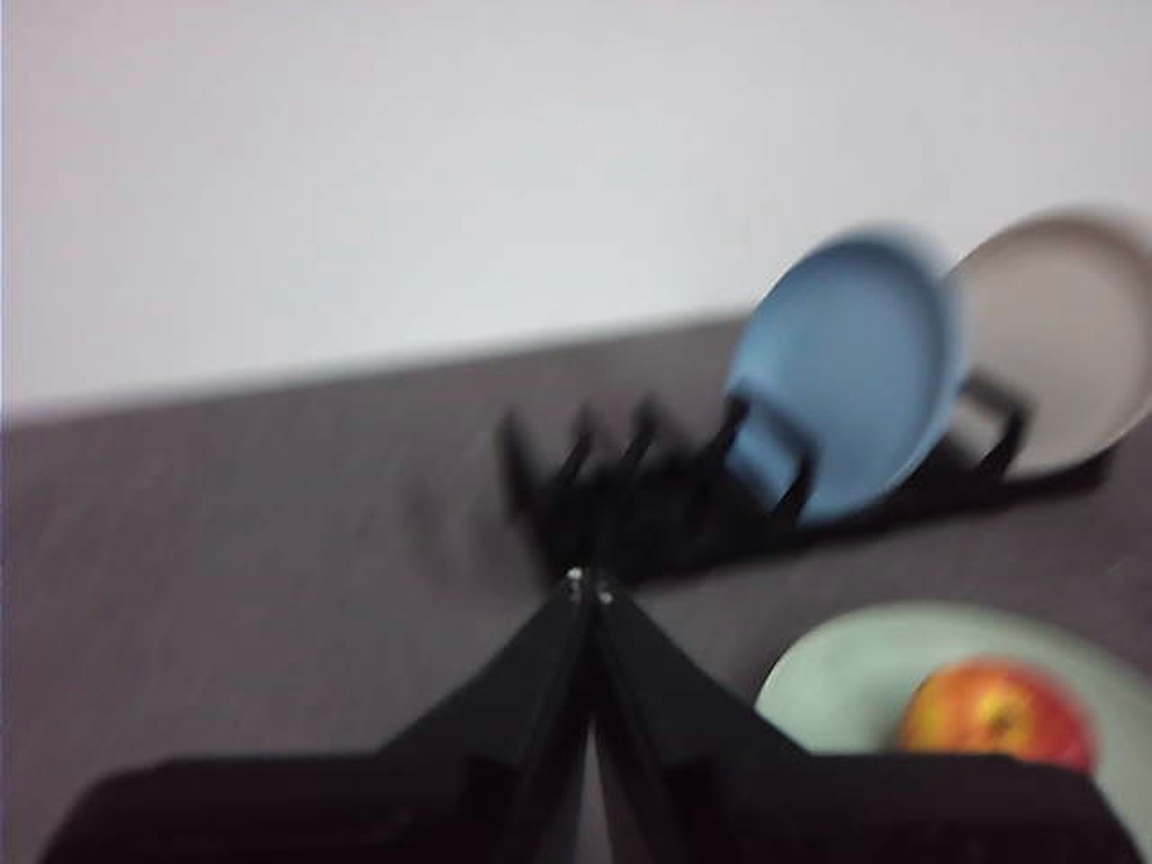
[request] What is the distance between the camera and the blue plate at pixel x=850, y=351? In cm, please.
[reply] 54.3 cm
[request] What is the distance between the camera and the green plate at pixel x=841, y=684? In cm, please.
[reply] 42.0 cm
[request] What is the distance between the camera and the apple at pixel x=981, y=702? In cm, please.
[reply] 32.8 cm
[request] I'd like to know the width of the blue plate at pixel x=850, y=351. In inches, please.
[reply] 7.0 in
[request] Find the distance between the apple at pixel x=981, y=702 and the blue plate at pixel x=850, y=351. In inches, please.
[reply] 10.6 in
